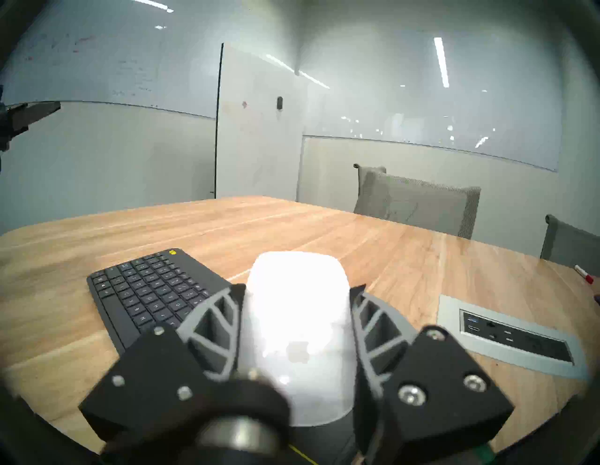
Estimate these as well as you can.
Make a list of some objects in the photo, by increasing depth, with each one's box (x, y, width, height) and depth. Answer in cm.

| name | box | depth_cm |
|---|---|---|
| black keyboard | [87, 248, 144, 107] | 23.0 |
| gray mesh chair | [354, 171, 127, 68] | 79.5 |
| whiteboard | [299, 0, 264, 170] | 175.7 |
| whiteboard | [215, 43, 93, 157] | 214.4 |

